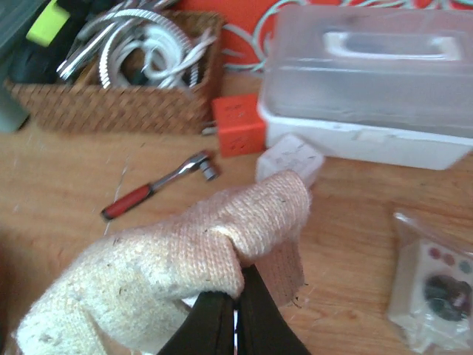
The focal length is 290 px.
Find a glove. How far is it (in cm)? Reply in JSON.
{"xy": [120, 292], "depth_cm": 8.4}
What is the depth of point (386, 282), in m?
0.306
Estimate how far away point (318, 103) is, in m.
0.317
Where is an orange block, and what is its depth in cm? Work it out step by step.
Position in the image: (240, 126)
Edges: (235, 96), (245, 154)
Span in pixels = √((245 − 235)² + (154 − 96)²) = 59 px
Physical span ≈ 7.6 cm
Distance = focal length × physical span / span in pixels = 290 × 7.6 / 59 = 37.4 cm
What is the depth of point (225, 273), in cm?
7.2
